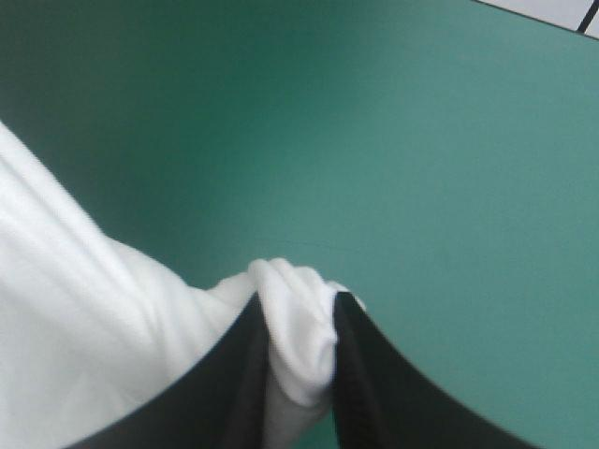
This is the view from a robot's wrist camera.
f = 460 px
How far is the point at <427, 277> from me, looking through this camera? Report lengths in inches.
9.9 in
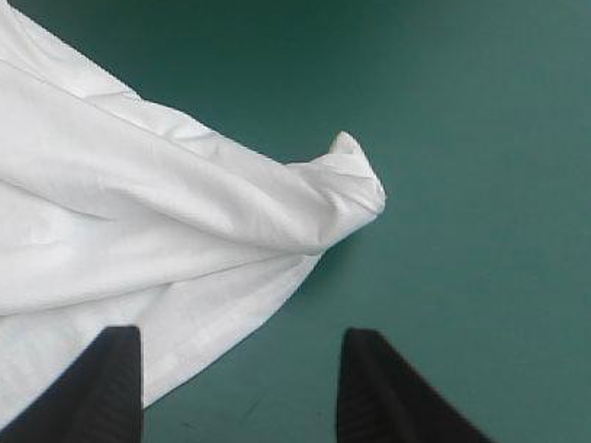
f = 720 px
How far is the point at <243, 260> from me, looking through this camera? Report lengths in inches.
16.9 in
